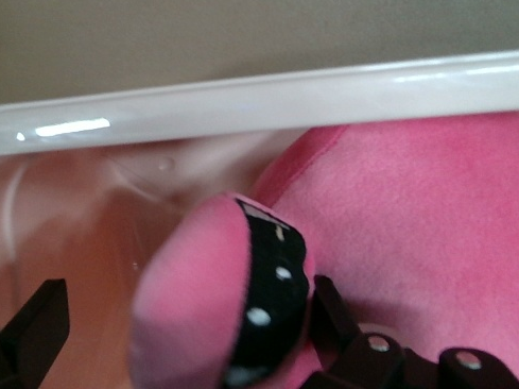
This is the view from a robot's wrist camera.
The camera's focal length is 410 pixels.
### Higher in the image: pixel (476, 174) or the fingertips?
pixel (476, 174)

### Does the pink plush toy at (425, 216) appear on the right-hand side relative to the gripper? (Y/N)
Y

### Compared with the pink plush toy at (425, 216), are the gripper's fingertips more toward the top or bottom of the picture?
bottom

